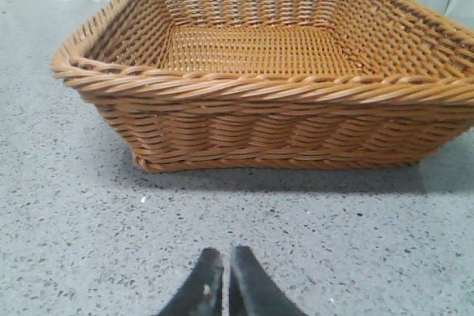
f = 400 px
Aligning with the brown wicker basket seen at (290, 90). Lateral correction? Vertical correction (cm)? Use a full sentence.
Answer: Lining up the fingers on the brown wicker basket seen at (290, 90) means moving them 3.0 cm right and 4.7 cm up.
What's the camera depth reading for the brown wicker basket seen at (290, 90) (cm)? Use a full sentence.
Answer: The distance between the lens and the brown wicker basket seen at (290, 90) is 17.5 cm.
